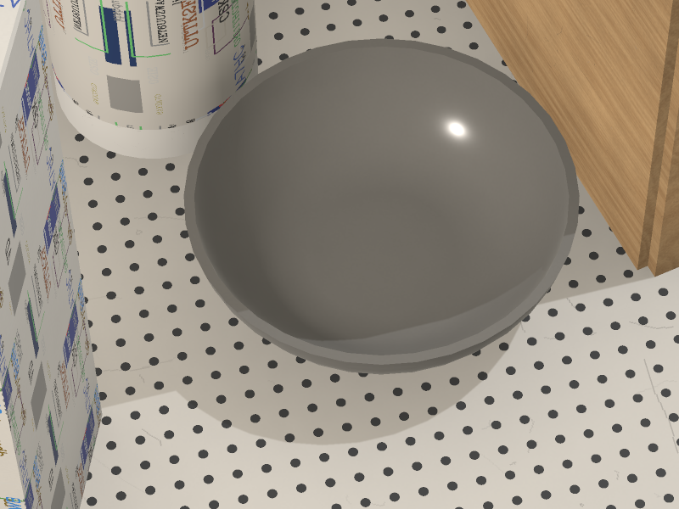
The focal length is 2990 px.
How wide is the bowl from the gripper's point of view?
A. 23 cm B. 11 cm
B.
